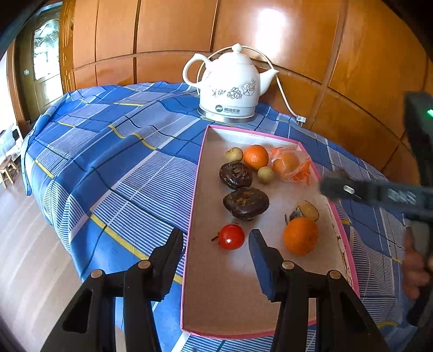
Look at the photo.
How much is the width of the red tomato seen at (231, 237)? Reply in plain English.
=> Something like 26 mm.
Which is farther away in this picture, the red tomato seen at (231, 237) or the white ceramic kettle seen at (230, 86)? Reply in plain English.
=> The white ceramic kettle, I'd say.
